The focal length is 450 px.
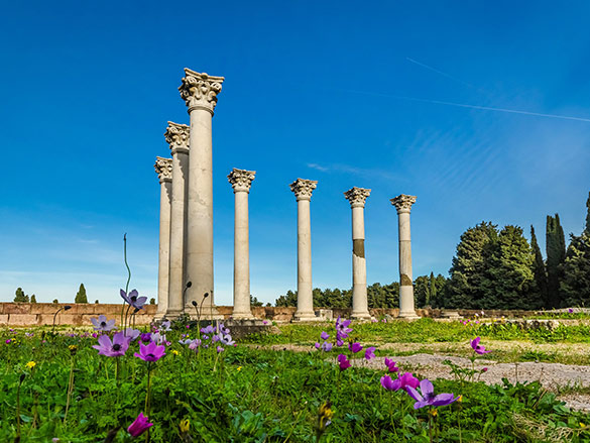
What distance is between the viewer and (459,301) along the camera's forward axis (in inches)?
2107

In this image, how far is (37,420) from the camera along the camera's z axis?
3.39 m

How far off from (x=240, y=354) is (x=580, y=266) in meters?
48.2

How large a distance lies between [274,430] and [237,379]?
1.54 meters

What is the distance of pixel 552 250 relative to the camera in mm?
53302

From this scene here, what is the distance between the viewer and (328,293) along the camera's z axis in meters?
77.3

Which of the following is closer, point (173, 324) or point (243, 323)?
point (173, 324)

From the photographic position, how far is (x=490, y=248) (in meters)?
53.8

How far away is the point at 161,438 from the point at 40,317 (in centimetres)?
2806

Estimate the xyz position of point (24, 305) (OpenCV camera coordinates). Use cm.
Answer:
(-1597, 494, 2681)

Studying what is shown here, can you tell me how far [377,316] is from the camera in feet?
119

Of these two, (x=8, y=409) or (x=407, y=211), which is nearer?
(x=8, y=409)

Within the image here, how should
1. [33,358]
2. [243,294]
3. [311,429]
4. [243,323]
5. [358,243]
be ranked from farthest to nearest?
[358,243] > [243,294] > [243,323] > [33,358] > [311,429]

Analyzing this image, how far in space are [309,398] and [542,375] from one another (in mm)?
5097

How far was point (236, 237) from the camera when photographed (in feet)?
89.8

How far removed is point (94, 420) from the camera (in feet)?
11.1

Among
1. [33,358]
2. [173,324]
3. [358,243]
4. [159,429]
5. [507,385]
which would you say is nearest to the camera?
[159,429]

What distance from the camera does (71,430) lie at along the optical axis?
3122 mm

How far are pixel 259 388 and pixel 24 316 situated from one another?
26.7 m

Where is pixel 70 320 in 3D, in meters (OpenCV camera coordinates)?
(-13.90, 6.11, 28.03)

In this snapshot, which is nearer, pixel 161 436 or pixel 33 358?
pixel 161 436

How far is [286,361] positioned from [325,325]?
59.5ft

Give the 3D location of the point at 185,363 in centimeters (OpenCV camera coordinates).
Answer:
(-138, 178, 566)
